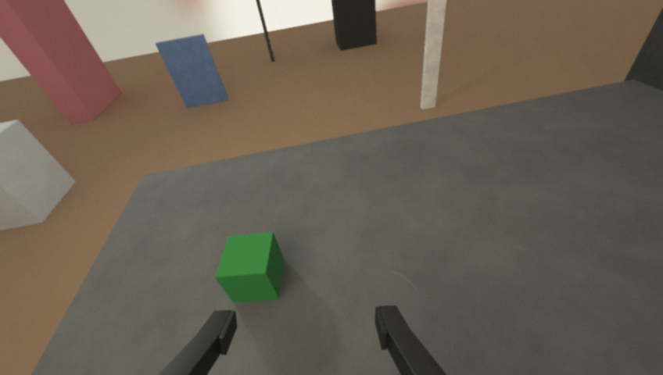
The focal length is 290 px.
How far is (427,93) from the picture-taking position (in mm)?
1836

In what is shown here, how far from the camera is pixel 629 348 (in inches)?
7.47

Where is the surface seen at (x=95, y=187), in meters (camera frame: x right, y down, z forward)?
(-1.395, -0.002, 1.739)

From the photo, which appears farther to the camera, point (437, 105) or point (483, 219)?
point (437, 105)

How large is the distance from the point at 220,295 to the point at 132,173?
190.8 cm

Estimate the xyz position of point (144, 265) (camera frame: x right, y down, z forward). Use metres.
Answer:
(-0.189, 0.079, 0.297)

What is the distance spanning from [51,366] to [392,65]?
8.939ft

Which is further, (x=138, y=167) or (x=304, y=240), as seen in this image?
(x=138, y=167)

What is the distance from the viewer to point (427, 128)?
1.361 feet

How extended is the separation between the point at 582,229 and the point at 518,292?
3.78 inches

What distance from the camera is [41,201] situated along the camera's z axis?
156.2 centimetres

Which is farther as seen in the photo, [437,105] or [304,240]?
[437,105]

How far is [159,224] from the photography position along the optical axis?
0.34 metres

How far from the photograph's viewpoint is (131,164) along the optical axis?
6.171 feet

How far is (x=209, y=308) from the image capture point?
0.822 ft

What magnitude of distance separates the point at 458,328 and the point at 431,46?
1.76 m

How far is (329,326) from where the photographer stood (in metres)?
0.23
